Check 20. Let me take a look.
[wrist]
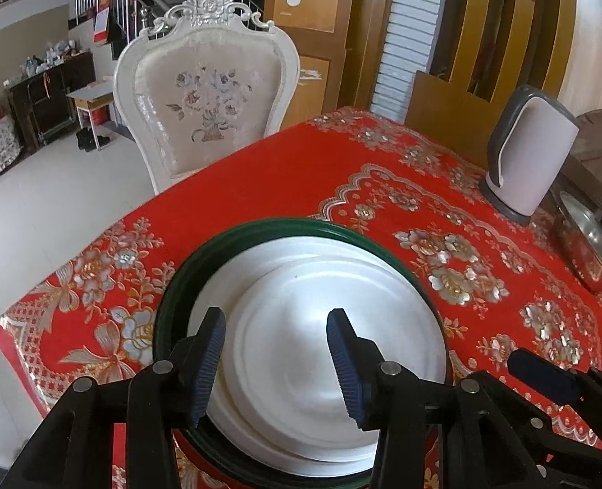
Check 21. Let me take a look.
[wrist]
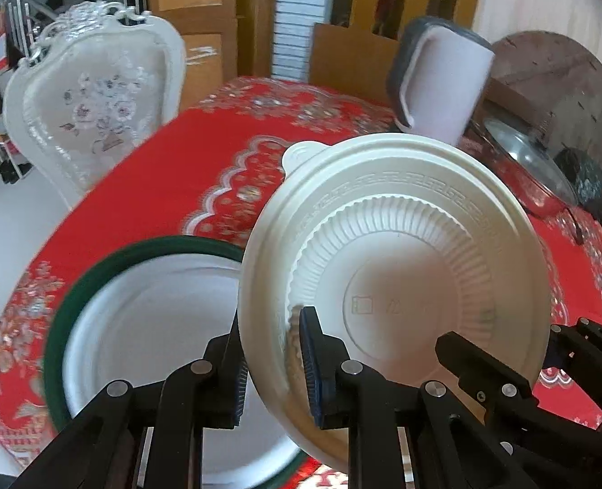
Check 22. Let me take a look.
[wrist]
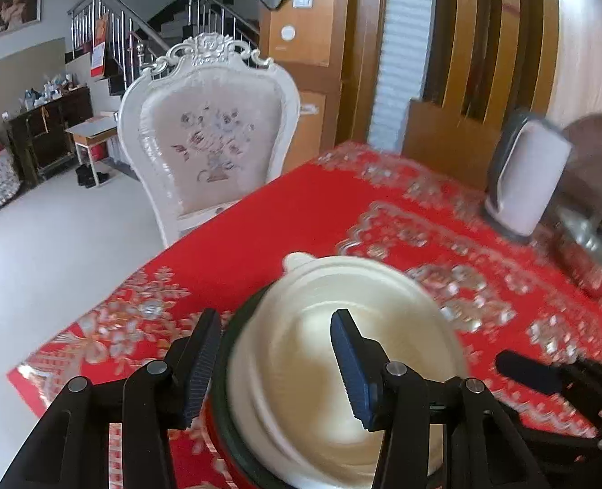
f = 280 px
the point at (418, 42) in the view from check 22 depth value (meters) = 0.76
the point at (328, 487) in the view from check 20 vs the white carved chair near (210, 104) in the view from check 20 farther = white carved chair near (210, 104) in the view from check 20
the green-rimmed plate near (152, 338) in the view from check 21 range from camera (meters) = 0.16
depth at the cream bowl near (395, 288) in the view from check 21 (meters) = 0.14
